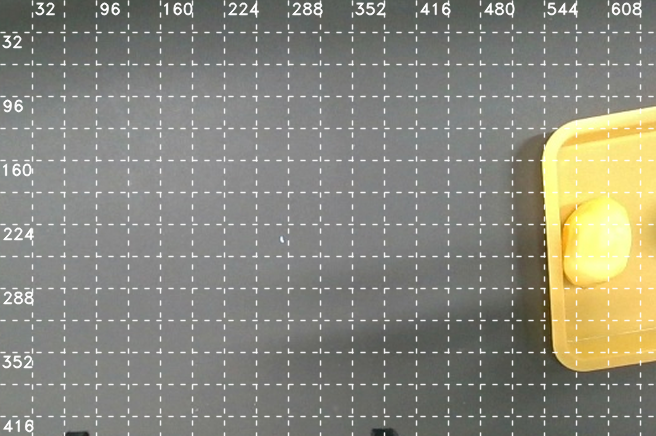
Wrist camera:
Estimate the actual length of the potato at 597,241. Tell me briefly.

Maybe 8.4 cm.

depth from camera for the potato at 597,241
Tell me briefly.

About 46.7 cm.

